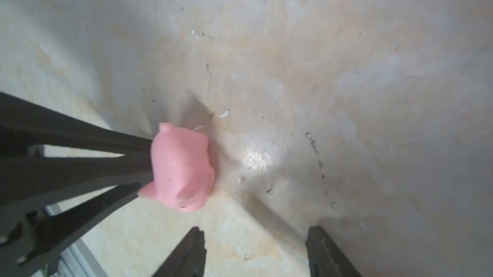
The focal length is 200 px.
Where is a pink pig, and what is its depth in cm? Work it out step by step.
Pixel: (182, 169)
Endpoints: (151, 158), (213, 179)
Apparent size = √((213 - 151)² + (179 - 158)²) = 65 px
Physical size ≈ 3.4 cm
Depth = focal length × physical size / apparent size = 200 × 3.4 / 65 = 10.5 cm
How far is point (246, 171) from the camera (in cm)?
10.9
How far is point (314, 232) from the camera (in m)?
0.086
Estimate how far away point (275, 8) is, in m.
0.090
